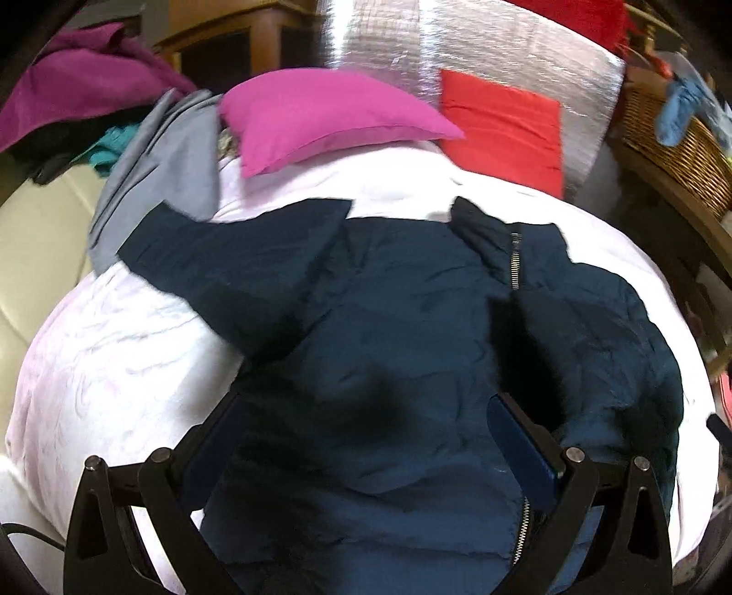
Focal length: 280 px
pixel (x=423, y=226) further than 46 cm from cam no
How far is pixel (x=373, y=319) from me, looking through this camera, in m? 0.210 m
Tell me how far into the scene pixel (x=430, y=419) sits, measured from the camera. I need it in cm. 16.6 cm
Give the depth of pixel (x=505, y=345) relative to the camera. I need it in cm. 21.2 cm
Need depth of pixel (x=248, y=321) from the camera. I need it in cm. 18.3 cm
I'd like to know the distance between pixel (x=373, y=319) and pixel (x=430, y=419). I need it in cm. 8.5 cm
